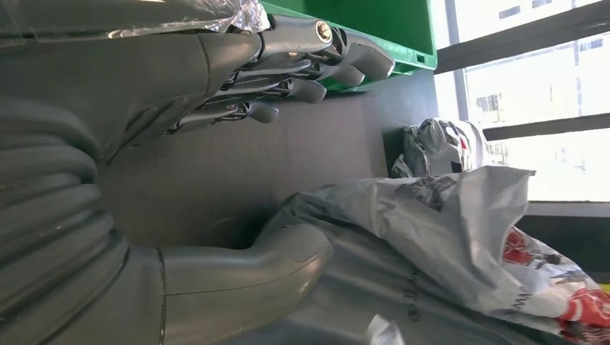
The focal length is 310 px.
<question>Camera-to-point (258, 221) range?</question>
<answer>24.6 centimeters</answer>
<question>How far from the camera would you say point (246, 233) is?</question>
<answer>23.6 centimeters</answer>
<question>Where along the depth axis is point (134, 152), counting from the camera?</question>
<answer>18.1 centimeters</answer>
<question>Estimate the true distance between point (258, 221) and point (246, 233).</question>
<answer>1.5 centimeters</answer>
